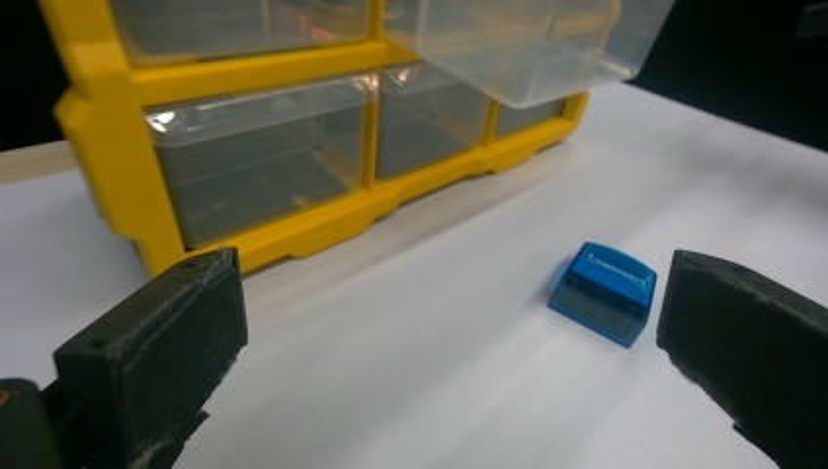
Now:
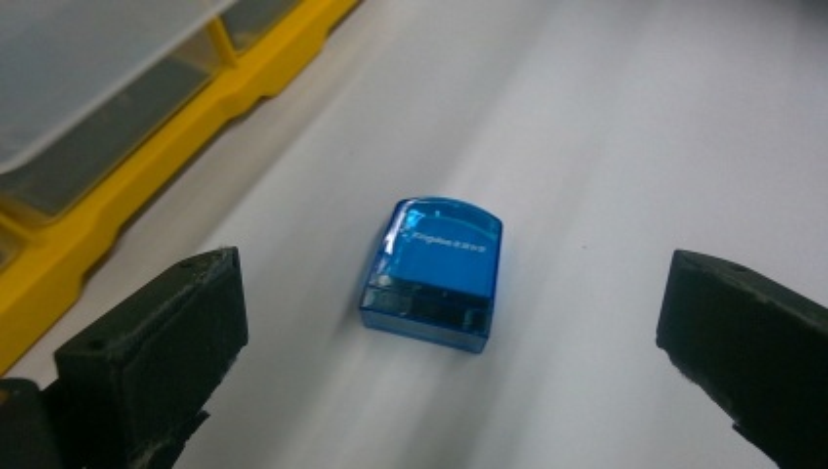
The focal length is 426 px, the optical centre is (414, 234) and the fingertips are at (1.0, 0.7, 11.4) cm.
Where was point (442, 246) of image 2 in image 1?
[615, 272]
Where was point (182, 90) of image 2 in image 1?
[457, 146]
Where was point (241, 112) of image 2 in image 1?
[477, 173]
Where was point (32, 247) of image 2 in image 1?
[365, 189]
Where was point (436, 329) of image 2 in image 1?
[599, 322]
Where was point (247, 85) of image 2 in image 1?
[491, 157]
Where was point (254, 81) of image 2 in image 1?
[495, 158]
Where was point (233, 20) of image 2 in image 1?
[500, 120]
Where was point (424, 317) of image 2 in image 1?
[592, 312]
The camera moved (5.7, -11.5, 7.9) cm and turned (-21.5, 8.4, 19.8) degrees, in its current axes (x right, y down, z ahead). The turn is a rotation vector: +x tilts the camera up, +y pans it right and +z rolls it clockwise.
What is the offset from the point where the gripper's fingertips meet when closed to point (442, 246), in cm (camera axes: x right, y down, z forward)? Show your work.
In image 1: (615, 272)
Lens distortion: small
Corrected for the turn = (615, 272) rotated by (21.5, -8.4, -19.8) degrees = (527, 52)
Disparity in y = 52 − 246 = -194 px
Pixels from centre = 52 − 234 = -182 px
Depth = (focal length × move down − pixels from centre × move ahead) / disparity = (426 × (-11.5) − (-182) × 7.9) / (-194) = (-4899 − (-1437.8)) / (-194) = -3461.2 / (-194) = 17.8 cm
Right of the camera = (x − centre x) × depth / focal length = (442 − 414) × 17.8 / 426 = 1.2 cm
Down from the camera = (y − centre y) × depth / focal length = (246 − 234) × 17.8 / 426 = 0.5 cm
Offset = (right, down, depth) − fingertips = (1.2, 0.5, 17.8) − (1.0, 0.7, 11.4) = (0.2, -0.2, 6.4) cm
Is that point where the fingertips would close? no
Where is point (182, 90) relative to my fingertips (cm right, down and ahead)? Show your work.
In image 1: (457, 146)
Lens distortion: small
Corrected for the turn = (457, 146) rotated by (21.5, -8.4, -19.8) degrees = (328, -42)
Disparity in x = 328 − 182 = 146 px
Pixels from centre = 328 − 414 = -86 px
Depth = (focal length × move right − pixels from centre × move ahead) / disparity = (426 × 5.7 − (-86) × 7.9) / 146 = (2428.2 − (-679.4)) / 146 = 3107.6 / 146 = 21.3 cm
Right of the camera = (x − centre x) × depth / focal length = (182 − 414) × 21.3 / 426 = -11.6 cm
Down from the camera = (y − centre y) × depth / focal length = (90 − 234) × 21.3 / 426 = -7.2 cm
Offset = (right, down, depth) − fingertips = (-11.6, -7.2, 21.3) − (1.0, 0.7, 11.4) = (-12.6, -7.9, 9.9) cm
Is that point where the fingertips would close? no
